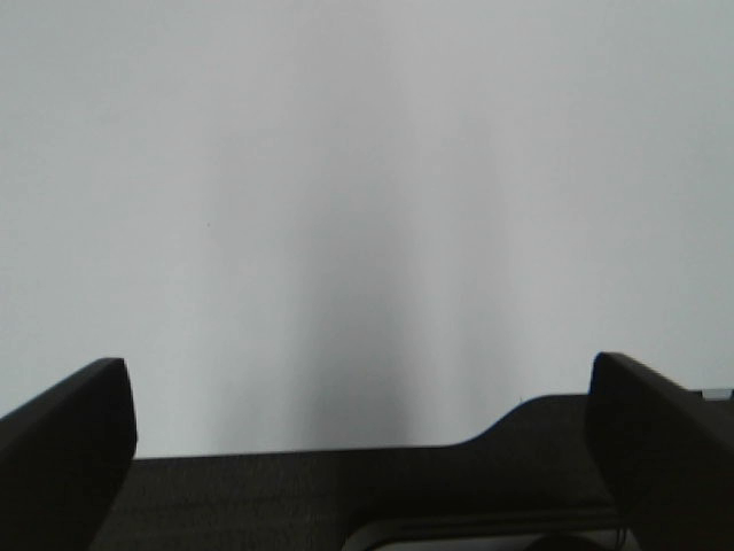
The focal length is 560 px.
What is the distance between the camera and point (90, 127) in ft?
1.032

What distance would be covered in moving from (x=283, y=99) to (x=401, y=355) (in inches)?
6.30

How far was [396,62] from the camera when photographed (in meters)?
0.338

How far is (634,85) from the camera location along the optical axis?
13.65 inches

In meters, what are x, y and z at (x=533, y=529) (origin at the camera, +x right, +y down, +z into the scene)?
(0.084, 0.138, 0.283)

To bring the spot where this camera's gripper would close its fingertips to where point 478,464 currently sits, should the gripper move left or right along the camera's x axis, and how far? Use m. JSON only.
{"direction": "right", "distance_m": 0.058}

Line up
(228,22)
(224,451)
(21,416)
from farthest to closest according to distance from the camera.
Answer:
(228,22) > (224,451) > (21,416)

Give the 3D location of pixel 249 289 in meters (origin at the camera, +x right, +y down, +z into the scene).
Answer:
(-0.061, 0.021, 0.301)

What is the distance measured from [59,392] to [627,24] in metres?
0.374

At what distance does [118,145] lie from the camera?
12.35 inches

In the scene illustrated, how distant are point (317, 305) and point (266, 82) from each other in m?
0.134

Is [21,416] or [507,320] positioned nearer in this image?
[21,416]

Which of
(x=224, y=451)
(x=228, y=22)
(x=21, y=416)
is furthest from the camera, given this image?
(x=228, y=22)

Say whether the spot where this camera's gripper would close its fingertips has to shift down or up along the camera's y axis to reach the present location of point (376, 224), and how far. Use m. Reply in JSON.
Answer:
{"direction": "up", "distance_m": 0.046}

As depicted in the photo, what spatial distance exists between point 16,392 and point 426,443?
20.5 cm

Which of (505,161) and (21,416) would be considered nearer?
(21,416)

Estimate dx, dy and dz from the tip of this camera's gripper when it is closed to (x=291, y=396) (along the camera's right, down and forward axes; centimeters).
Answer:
(-3.7, 4.3, 16.9)

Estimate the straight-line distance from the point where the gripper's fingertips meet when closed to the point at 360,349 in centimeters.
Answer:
17.9

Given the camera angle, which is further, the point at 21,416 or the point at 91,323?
the point at 91,323

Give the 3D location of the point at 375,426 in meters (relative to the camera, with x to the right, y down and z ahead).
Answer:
(0.005, 0.090, 0.290)

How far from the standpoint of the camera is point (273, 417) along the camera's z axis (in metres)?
0.287

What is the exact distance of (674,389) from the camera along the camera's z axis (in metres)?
0.102

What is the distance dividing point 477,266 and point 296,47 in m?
0.166

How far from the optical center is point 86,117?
0.316 m

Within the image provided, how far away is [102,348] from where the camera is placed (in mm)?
289

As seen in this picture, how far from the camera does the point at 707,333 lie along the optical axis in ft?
1.036

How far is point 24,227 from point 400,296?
0.661 feet
